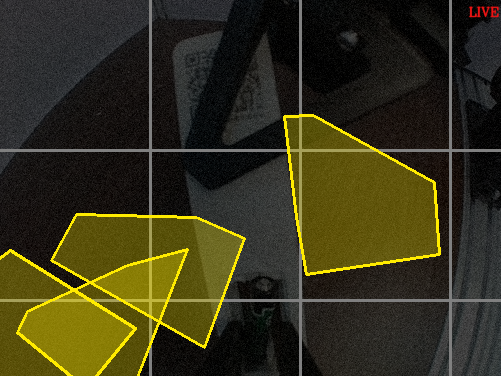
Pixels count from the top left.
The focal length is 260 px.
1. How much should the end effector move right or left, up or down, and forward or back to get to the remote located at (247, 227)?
left by 0.00 metres / up by 0.04 metres / forward by 0.01 metres
